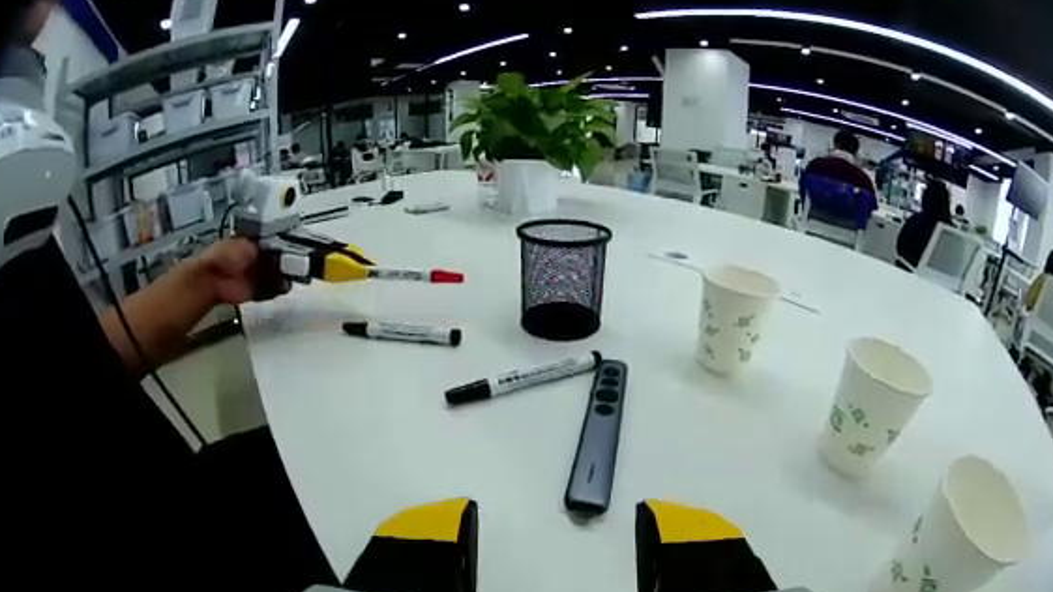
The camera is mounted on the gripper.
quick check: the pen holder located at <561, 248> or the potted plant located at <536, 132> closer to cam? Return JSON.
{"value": "pen holder"}

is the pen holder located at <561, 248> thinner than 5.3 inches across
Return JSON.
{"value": true}

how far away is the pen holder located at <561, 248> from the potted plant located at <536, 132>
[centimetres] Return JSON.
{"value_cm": 53.4}

